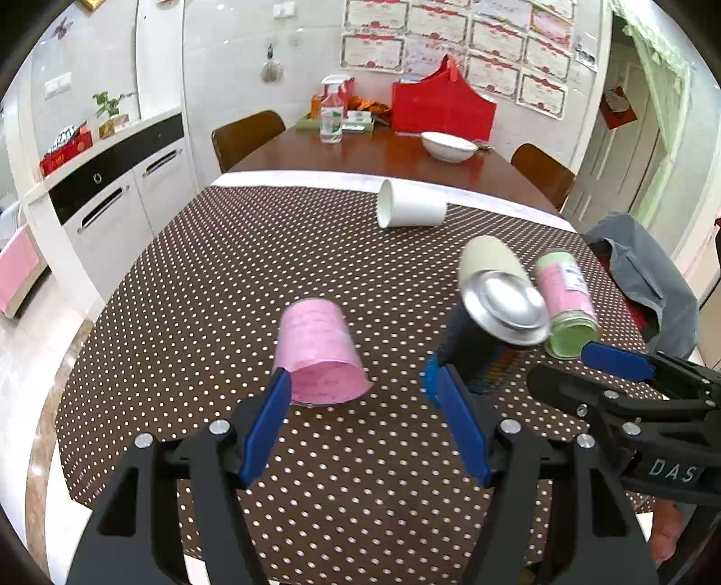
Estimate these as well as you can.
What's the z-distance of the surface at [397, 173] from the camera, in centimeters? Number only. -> 55.5
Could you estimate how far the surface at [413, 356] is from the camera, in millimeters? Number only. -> 248
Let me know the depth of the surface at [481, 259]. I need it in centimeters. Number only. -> 25.4
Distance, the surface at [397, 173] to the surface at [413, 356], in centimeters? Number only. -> 44.9
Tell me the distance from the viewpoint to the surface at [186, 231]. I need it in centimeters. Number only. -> 35.9
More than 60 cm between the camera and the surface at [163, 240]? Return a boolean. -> False
